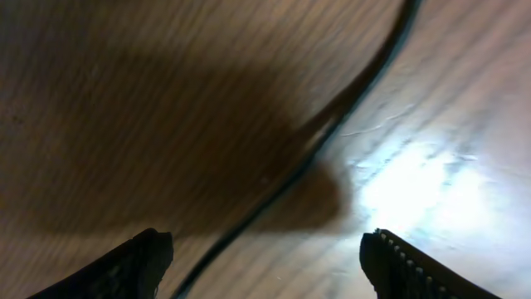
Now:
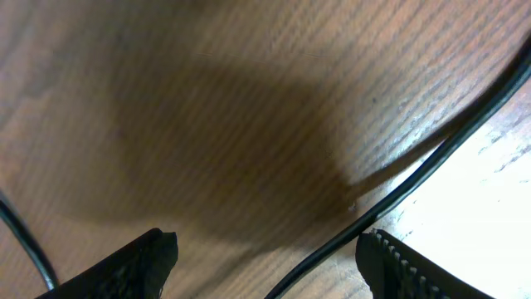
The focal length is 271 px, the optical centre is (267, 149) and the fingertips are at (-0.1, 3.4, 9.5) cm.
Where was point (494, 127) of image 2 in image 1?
[378, 95]
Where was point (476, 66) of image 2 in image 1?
[359, 41]
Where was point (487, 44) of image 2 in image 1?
[365, 21]
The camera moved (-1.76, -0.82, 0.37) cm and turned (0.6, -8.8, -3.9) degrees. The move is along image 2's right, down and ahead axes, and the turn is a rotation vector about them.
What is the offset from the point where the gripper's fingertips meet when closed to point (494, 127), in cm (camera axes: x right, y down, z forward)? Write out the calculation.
Same point in image 1: (378, 95)
Lens distortion: small
Corrected for the turn = (378, 95) rotated by (-0.6, 8.8, 3.9) degrees = (434, 103)
Parallax in x = 434 - 494 = -60 px
Pixels from centre = 434 - 267 = 167 px
Depth = (focal length · move right - pixels from centre · move ahead) / parallax = (271 · (-1.76) - 167 · 0.37) / (-60) = (-476.96 - 61.79) / (-60) = -538.75 / (-60) = 9.0 cm
Right of the camera = (x - centre x) · depth / focal length = (494 - 267) · 9.0 / 271 = 7.5 cm
Down from the camera = (y - centre y) · depth / focal length = (127 - 149) · 9.0 / 271 = -0.7 cm
Offset = (right, down, depth) - fingertips = (7.5, -0.7, 9.0) - (-0.1, 3.4, 9.5) = (7.6, -4.1, -0.5) cm
Would the fingertips close on that exact spot? no
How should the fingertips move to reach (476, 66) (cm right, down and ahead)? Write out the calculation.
Same point in image 1: (359, 41)
Lens distortion: small
Corrected for the turn = (359, 41) rotated by (-0.6, 8.8, 3.9) degrees = (416, 45)
Parallax in x = 416 - 476 = -60 px
Pixels from centre = 416 - 267 = 149 px
Depth = (focal length · move right - pixels from centre · move ahead) / parallax = (271 · (-1.76) - 149 · 0.37) / (-60) = (-476.96 - 55.13) / (-60) = -532.09 / (-60) = 8.9 cm
Right of the camera ≈ 7.0 cm
Down from the camera ≈ -2.8 cm
Offset = (right, down, depth) - fingertips = (7.0, -2.8, 8.9) - (-0.1, 3.4, 9.5) = (7.1, -6.2, -0.6) cm
Would the fingertips close on that exact spot? no
